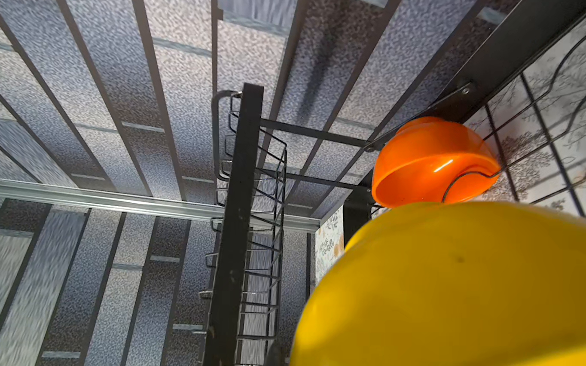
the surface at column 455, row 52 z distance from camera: 36.0 centimeters.
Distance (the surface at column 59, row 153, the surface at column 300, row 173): 51.2 centimeters.
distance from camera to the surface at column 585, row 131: 21.1 centimeters.
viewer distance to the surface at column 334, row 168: 61.7 centimeters.
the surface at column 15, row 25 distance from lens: 36.1 centimeters.
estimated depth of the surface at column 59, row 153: 60.7 centimeters.
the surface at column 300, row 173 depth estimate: 63.9 centimeters.
